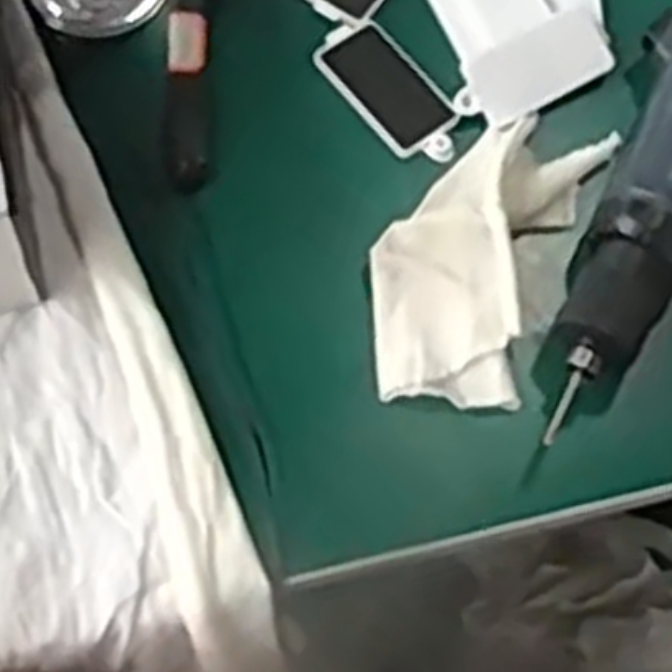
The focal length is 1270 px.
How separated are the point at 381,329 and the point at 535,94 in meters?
0.12

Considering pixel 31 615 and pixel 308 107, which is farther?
pixel 308 107

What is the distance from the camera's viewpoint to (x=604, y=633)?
91.6 centimetres

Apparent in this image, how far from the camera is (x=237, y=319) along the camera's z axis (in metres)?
0.48

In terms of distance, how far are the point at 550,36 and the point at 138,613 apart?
0.897 feet

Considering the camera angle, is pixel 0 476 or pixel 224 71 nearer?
pixel 0 476

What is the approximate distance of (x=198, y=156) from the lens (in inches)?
19.46

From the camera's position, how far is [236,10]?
0.51m

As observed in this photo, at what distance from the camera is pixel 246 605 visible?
0.44 metres

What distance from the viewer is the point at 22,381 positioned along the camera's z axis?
0.46 m

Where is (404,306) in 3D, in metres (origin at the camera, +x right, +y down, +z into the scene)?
(0.025, -0.011, 0.473)

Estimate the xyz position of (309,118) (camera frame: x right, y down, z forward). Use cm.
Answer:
(-1.0, -8.7, 50.0)

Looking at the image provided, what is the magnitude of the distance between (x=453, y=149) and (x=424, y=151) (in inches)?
0.46

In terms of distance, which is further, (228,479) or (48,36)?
(48,36)

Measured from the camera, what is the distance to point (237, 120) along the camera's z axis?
50.1 cm

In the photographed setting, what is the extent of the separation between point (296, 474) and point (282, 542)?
0.02m

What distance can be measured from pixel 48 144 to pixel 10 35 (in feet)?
0.18

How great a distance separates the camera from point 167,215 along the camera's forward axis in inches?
19.24

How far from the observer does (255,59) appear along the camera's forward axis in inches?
19.90

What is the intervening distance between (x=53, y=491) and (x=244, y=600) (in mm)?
76

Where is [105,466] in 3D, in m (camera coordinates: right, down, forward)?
(-0.080, 0.045, 0.449)
